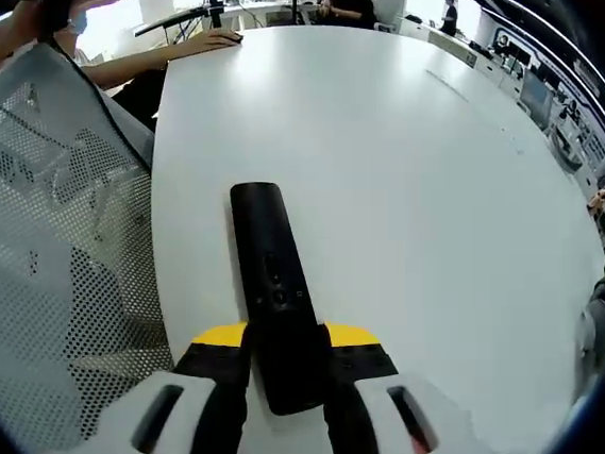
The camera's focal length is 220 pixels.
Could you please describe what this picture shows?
A gripper with black and yellow fingers is at a long black object on a white table, with grey mesh material on the left and a busy office-like room in the background.
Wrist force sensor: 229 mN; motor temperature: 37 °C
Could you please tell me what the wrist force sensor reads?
The wrist force sensor reads 229 mN.
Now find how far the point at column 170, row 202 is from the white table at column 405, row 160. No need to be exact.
Around 22 cm.
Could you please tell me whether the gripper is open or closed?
The gripper is partly open, with its fingers on either side of an object.
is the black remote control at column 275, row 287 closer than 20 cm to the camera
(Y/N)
Y.
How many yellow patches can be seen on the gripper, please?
There are two yellow patches on the gripper.
